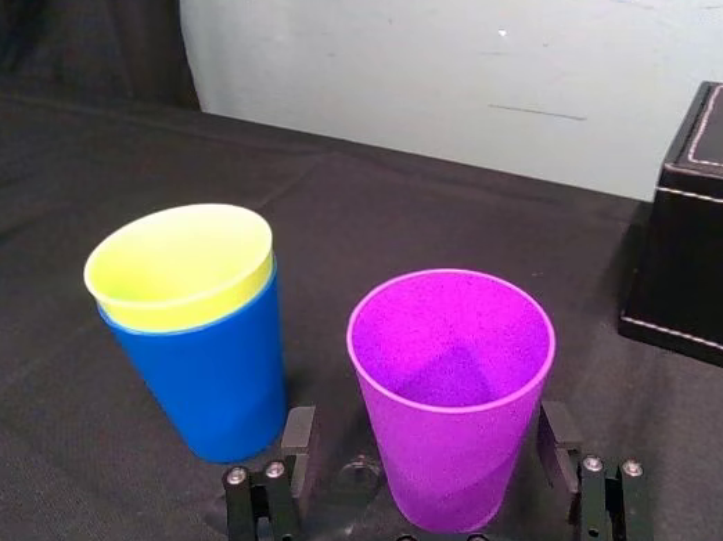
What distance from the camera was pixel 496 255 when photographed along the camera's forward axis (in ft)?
1.104

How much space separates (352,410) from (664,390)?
143 millimetres

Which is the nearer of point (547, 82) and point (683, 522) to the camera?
point (683, 522)

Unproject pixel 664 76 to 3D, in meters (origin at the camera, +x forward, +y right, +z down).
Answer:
(0.547, 0.318, -0.204)

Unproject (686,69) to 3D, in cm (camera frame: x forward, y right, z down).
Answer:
(53.2, 33.3, -20.6)

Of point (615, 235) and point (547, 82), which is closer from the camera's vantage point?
point (615, 235)

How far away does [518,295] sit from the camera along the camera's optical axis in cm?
18.1

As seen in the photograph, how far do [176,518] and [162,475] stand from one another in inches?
0.87

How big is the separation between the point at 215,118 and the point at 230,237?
0.394 metres

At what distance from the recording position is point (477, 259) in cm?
33.5

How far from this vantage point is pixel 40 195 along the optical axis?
0.452 m

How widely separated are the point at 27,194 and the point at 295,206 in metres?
0.228

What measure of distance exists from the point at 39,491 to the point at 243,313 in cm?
12.7

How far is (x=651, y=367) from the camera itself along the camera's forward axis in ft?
0.831

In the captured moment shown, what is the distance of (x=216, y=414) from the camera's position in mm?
209

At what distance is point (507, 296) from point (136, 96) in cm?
82.6

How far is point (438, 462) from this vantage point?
6.36 inches

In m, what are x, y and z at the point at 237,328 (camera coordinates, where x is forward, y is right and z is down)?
(0.185, -0.041, 0.019)

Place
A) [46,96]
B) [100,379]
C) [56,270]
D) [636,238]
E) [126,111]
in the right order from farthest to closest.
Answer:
[46,96] > [126,111] > [56,270] > [636,238] > [100,379]

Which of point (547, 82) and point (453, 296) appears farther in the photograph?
point (547, 82)

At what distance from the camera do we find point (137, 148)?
1.698ft

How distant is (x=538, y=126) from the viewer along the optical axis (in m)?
0.656

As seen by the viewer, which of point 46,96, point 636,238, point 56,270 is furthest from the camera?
point 46,96
